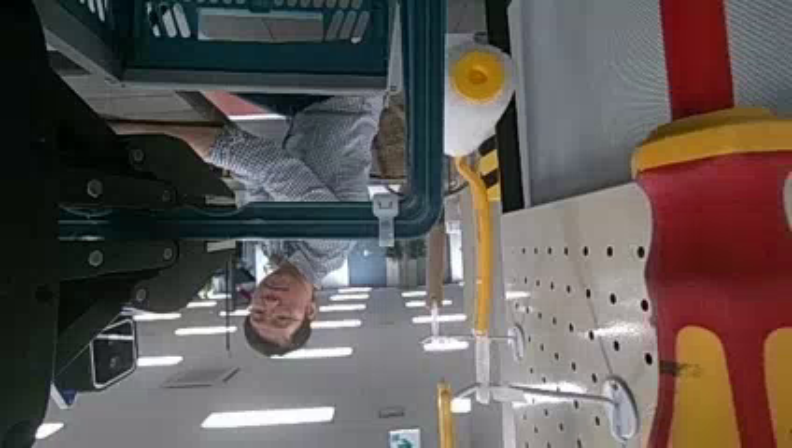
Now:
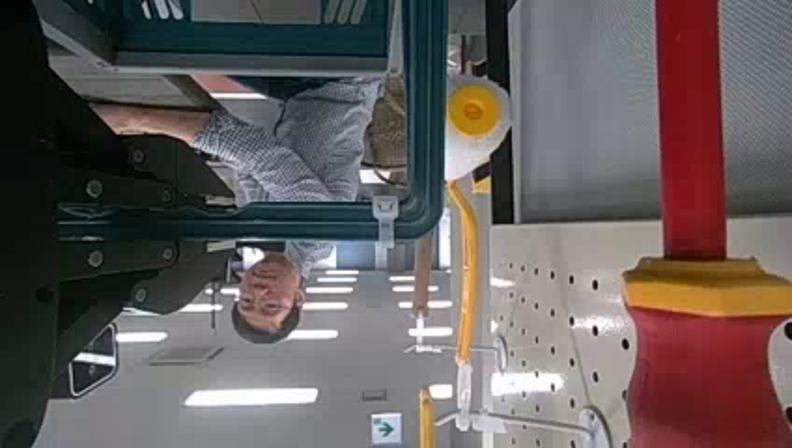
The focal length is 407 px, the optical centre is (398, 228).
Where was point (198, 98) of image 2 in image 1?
[209, 113]
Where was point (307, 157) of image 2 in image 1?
[316, 168]
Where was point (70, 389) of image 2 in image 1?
[91, 381]
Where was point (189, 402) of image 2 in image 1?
[206, 424]
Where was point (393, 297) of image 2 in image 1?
[406, 313]
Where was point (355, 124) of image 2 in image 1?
[362, 134]
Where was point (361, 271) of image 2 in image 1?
[373, 288]
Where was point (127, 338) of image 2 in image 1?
[144, 363]
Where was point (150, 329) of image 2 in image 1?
[166, 353]
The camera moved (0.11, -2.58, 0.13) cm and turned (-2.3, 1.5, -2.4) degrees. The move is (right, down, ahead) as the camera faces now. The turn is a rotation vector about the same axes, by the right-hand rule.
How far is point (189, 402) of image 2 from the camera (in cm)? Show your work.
Match in image 1: (206, 424)
Lens distortion: small
With the camera's turn undone = (206, 424) rotated by (2.3, -1.5, 2.4) degrees = (189, 398)
Shift in y = 398 - 402 = -4 px, too small to triangulate
Estimated depth: about 335.8 cm
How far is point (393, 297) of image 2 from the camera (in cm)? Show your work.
Match in image 1: (406, 313)
Lens distortion: small
With the camera's turn undone = (406, 313) rotated by (2.3, -1.5, 2.4) degrees = (392, 296)
Shift in x = 392 - 393 = -1 px, too small to triangulate
Estimated depth: about 411.7 cm
